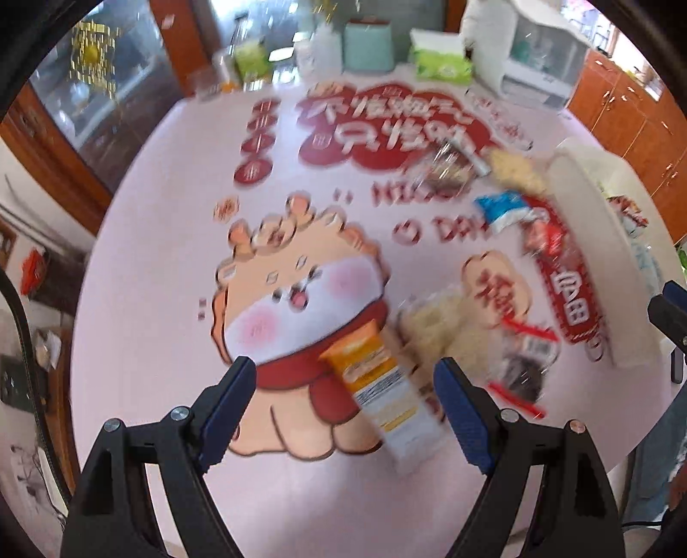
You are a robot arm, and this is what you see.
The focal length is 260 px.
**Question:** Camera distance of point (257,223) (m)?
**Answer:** 0.276 meters, roughly.

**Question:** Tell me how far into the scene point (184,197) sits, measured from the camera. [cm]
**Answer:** About 30.5 centimeters.

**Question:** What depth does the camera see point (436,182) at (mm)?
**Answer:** About 266 millimeters from the camera.

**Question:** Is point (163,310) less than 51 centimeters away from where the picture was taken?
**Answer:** yep

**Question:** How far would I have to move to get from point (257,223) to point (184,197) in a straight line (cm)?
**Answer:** Around 14.1 centimeters.

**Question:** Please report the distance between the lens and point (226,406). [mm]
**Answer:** I'd say 80 millimeters.

